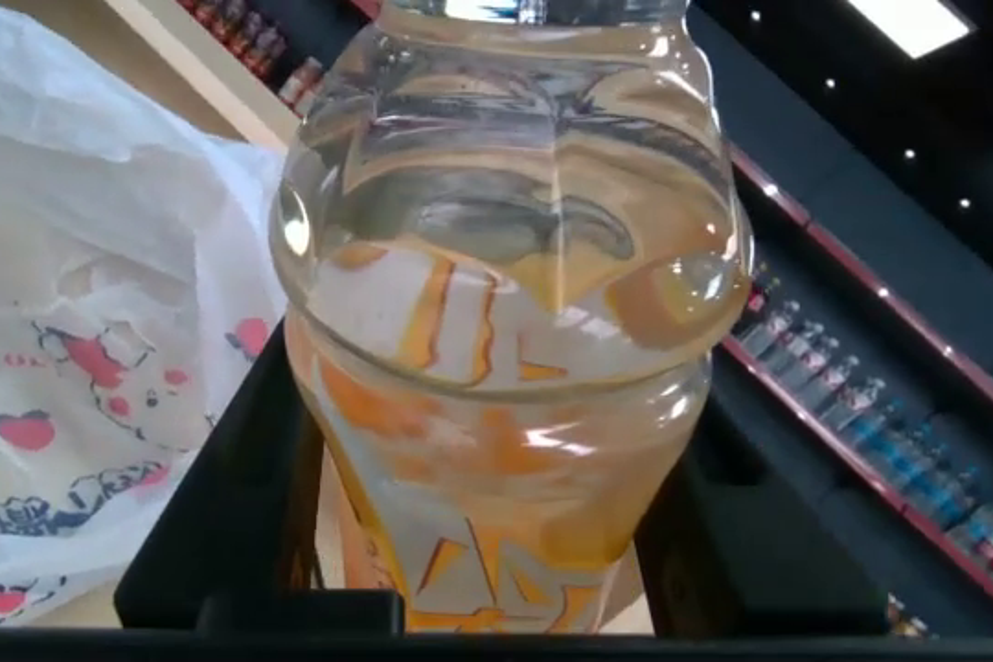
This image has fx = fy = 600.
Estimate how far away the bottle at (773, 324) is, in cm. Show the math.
True size ≈ 19.3 cm
Endpoints: (748, 350), (796, 302)
Size in the image = √((796 - 748)² + (350 - 302)²) = 68 px
Distance from the camera = focal length × true size / size in the image = 600 × 19.3 / 68 = 170.3 cm
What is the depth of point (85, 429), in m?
0.360
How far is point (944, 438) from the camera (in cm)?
174.3
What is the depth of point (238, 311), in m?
0.393
